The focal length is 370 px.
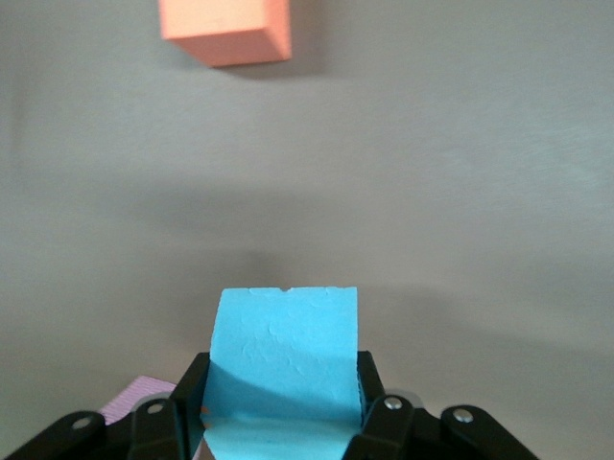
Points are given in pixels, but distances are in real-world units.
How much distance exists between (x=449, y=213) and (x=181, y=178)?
19.6 cm

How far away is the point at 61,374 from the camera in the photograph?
0.332 meters

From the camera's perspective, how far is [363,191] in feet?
0.847

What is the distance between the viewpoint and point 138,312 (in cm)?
30.7

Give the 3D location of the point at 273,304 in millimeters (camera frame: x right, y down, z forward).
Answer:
(-16, 32, 163)

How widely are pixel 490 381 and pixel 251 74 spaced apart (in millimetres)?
276

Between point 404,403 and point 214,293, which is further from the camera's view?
point 214,293

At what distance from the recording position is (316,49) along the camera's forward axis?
25.0 cm

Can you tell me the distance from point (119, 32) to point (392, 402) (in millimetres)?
306

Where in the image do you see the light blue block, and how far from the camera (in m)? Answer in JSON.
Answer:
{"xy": [285, 349], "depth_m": 0.148}

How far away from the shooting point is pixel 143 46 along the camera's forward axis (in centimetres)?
27.1

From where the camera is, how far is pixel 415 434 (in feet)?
0.341

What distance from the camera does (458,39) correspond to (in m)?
0.233

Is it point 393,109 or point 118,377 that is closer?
point 393,109

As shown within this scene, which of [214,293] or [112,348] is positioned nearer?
[214,293]

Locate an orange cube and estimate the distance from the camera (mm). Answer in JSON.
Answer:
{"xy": [228, 28], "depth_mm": 200}

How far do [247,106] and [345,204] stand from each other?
0.099m

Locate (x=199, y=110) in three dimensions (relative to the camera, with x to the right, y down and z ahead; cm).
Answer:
(-8.1, -8.9, 27.1)

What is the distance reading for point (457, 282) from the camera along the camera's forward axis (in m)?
0.256
